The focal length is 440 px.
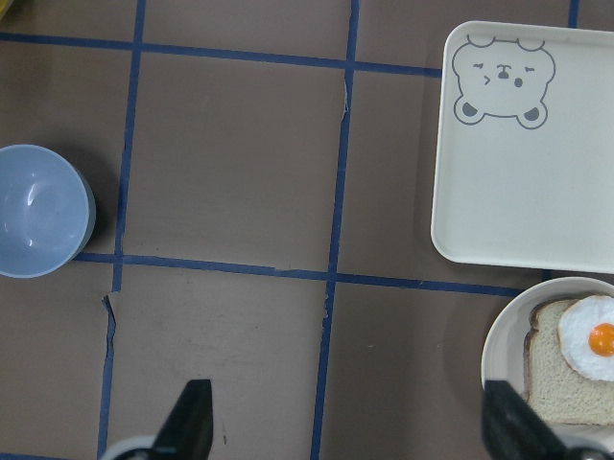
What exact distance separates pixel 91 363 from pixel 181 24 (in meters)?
0.392

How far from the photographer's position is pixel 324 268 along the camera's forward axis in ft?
1.624

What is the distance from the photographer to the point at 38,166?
0.473 meters

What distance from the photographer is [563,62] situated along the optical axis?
49.3 cm

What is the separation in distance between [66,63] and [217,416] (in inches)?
16.88

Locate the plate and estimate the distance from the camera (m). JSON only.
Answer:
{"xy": [499, 345], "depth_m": 0.491}

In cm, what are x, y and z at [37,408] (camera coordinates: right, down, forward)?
(-30.5, 20.1, 49.3)

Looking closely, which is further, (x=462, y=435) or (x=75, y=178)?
(x=462, y=435)

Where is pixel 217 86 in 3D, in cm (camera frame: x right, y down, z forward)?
(-10.5, -15.9, 49.4)

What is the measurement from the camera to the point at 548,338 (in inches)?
18.90

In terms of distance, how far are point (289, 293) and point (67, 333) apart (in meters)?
0.251

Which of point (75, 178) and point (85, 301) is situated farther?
point (85, 301)

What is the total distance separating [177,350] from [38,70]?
0.350 metres

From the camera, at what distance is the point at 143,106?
49.4 cm

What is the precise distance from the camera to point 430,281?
0.496 m

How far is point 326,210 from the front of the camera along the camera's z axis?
49.5 centimetres

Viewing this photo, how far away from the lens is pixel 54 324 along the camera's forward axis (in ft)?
1.621
